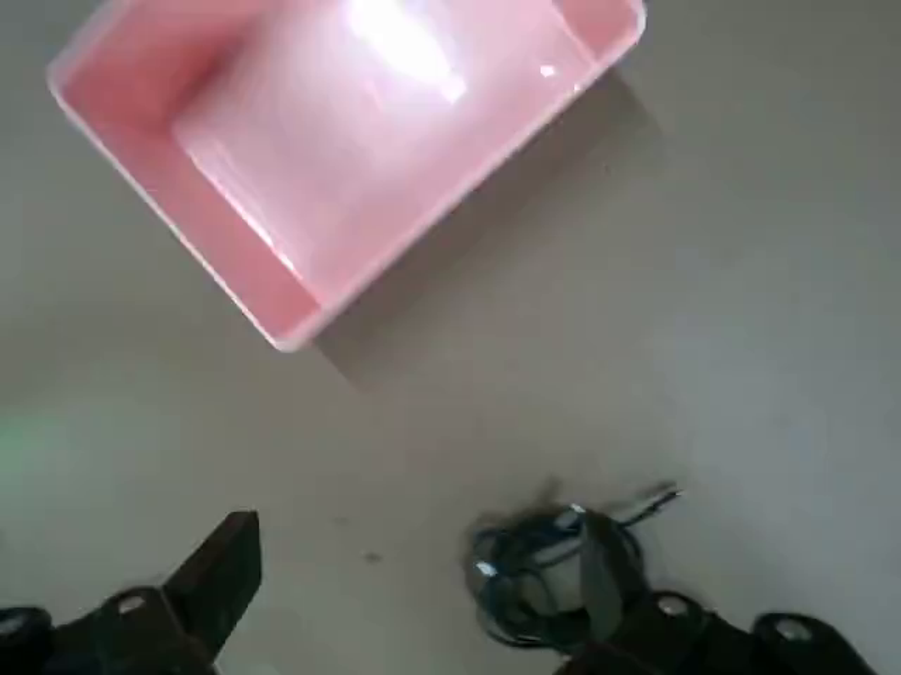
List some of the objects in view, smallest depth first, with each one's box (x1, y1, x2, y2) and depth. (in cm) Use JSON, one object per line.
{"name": "pink plastic bin", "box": [49, 0, 645, 350], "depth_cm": 44.5}
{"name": "coiled black cable", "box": [467, 488, 680, 654], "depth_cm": 49.0}

